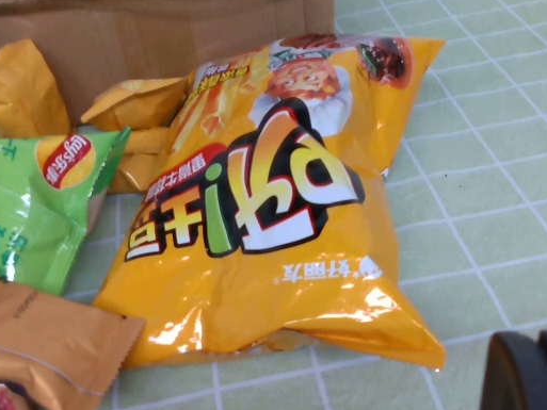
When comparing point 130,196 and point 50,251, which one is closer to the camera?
point 50,251

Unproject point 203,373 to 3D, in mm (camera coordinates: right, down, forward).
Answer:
(-33, 78, 301)

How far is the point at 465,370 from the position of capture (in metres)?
0.292

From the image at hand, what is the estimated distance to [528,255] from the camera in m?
0.340

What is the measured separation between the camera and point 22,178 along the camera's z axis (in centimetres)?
31.5

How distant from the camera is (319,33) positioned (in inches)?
16.96

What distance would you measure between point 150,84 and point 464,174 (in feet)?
0.680

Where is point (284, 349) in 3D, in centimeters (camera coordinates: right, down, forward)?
(0.5, 6.9, 30.5)

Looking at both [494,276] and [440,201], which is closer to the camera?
[494,276]

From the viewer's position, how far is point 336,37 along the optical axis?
0.393m

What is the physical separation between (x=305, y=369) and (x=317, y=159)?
9.8 cm

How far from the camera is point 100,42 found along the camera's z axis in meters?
0.422

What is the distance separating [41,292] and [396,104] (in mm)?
226

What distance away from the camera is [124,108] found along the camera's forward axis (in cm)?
42.0

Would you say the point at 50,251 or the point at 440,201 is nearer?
the point at 50,251

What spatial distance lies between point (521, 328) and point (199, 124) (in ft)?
0.641

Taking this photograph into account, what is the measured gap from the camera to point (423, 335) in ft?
0.863
